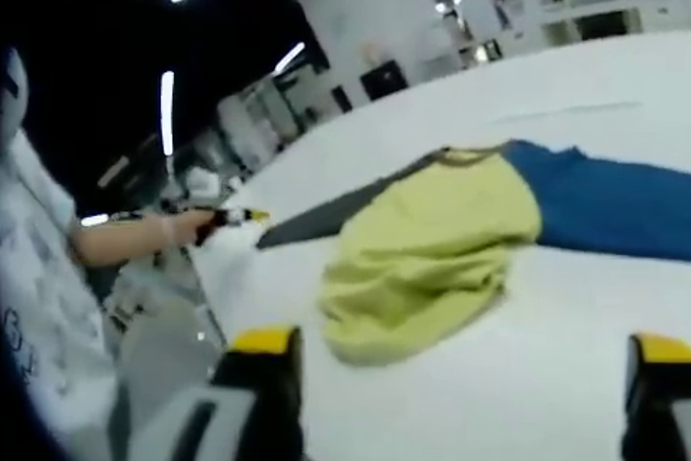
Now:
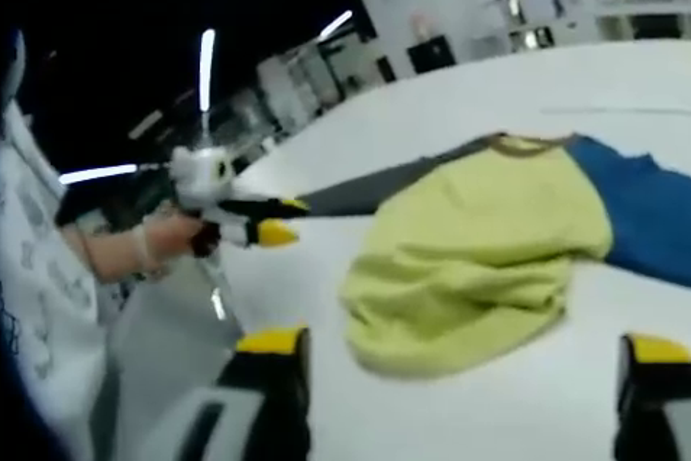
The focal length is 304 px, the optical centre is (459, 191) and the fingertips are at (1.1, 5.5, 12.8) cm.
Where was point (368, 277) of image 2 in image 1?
[338, 282]
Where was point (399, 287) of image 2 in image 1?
[362, 286]
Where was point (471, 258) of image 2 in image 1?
[421, 254]
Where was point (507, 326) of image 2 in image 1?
[455, 307]
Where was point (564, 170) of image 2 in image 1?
[499, 172]
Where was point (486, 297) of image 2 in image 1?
[436, 285]
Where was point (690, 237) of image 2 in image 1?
[616, 212]
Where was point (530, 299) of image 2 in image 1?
[472, 280]
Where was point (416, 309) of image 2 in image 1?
[379, 303]
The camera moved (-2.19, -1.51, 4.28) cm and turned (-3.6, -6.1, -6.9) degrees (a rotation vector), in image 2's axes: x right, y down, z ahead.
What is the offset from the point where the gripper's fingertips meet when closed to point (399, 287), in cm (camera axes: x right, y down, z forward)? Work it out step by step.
In image 1: (362, 286)
Lens distortion: small
Corrected for the turn = (362, 286) rotated by (3.6, 6.1, 6.9) degrees = (389, 253)
Parallax in y = 253 - 287 = -34 px
Pixels from centre = 253 - 191 = 62 px
Depth = (focal length · move down - pixels from centre · move ahead) / parallax = (304 · (-1.51) - 62 · 4.28) / (-34) = (-459.04 - 265.36) / (-34) = -724.4 / (-34) = 21.3 cm
Right of the camera ≈ -4.5 cm
Down from the camera ≈ 7.1 cm
From the fingertips = (right, down, depth) - fingertips = (-4.5, 7.1, 21.3) - (1.1, 5.5, 12.8) = (-5.6, 1.6, 8.5) cm
Would the fingertips close on that exact spot? no
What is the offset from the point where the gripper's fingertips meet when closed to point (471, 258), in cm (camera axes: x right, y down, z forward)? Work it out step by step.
In image 1: (421, 254)
Lens distortion: small
Corrected for the turn = (421, 254) rotated by (3.6, 6.1, 6.9) degrees = (448, 231)
Parallax in y = 231 - 258 = -27 px
Pixels from centre = 231 - 191 = 40 px
Depth = (focal length · move down - pixels from centre · move ahead) / parallax = (304 · (-1.51) - 40 · 4.28) / (-27) = (-459.04 - 171.2) / (-27) = -630.24 / (-27) = 23.3 cm
Right of the camera = (x - centre x) · depth / focal length = (471 - 459) · 23.3 / 304 = 0.9 cm
Down from the camera = (y - centre y) · depth / focal length = (258 - 191) · 23.3 / 304 = 5.1 cm
From the fingertips = (right, down, depth) - fingertips = (0.9, 5.1, 23.3) - (1.1, 5.5, 12.8) = (-0.2, -0.4, 10.5) cm
Would the fingertips close on that exact spot? no
